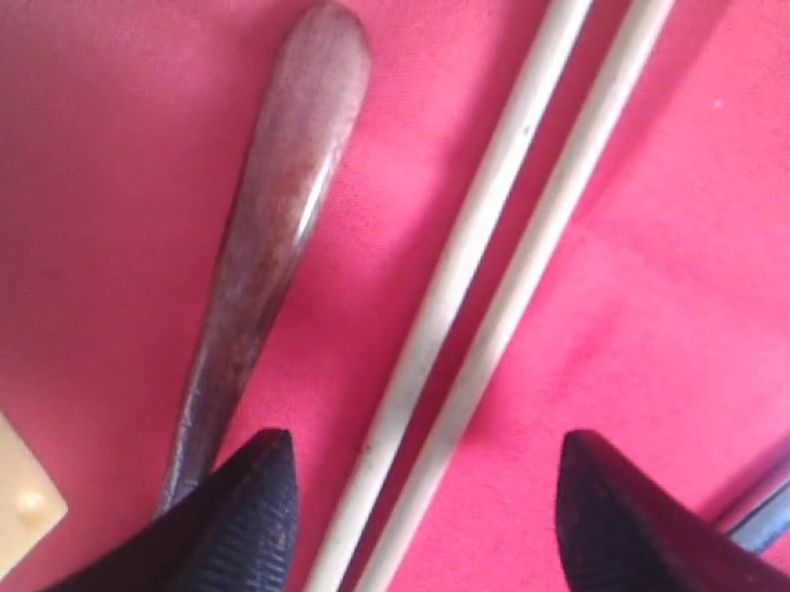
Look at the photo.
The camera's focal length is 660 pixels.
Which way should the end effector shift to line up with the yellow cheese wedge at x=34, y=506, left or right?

left

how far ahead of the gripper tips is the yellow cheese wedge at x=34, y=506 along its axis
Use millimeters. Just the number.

7

